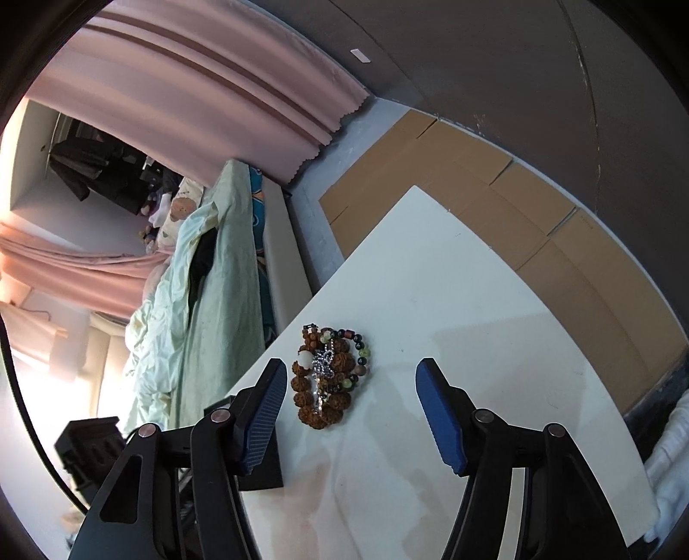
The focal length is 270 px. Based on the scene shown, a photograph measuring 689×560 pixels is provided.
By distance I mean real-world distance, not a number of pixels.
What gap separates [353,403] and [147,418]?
43.18 inches

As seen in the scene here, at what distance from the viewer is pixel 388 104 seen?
1.167 m

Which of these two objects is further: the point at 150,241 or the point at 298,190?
the point at 150,241

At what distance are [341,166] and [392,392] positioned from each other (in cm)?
129.3

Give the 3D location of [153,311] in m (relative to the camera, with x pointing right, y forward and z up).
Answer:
(-1.012, 1.112, -0.078)

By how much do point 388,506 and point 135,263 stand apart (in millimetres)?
2127

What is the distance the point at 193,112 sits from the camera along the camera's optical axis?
984mm

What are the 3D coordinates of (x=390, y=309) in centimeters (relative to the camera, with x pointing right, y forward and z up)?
(3.6, 22.6, -1.1)

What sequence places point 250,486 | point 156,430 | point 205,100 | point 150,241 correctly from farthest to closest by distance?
point 150,241 → point 205,100 → point 250,486 → point 156,430

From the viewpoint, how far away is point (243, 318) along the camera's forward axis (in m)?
0.585

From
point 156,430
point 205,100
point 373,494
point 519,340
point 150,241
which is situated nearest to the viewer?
point 156,430

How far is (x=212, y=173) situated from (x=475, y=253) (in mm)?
1627

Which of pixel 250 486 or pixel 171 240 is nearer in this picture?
pixel 250 486

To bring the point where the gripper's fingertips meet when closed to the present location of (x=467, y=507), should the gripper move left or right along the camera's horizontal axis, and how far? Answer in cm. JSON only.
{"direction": "right", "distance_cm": 2.8}

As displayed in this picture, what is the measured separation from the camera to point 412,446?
0.562 ft

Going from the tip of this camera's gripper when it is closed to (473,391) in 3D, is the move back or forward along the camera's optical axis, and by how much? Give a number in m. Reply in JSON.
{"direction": "forward", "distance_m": 0.024}

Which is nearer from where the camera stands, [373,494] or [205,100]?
[373,494]

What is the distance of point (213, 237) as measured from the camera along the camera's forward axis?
77.8 centimetres

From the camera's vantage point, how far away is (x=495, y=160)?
0.644 meters

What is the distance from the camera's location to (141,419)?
0.854m

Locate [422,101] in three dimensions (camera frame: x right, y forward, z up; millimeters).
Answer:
(302, 832, 793)

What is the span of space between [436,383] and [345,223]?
1.029 meters

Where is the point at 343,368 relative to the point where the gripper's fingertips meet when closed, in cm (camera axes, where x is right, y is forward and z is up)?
(-0.5, 9.6, -2.6)

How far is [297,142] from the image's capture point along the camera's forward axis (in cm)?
131.2

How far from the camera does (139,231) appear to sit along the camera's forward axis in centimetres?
181.6

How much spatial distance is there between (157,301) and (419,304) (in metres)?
1.367

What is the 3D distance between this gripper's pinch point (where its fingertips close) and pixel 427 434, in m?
0.092
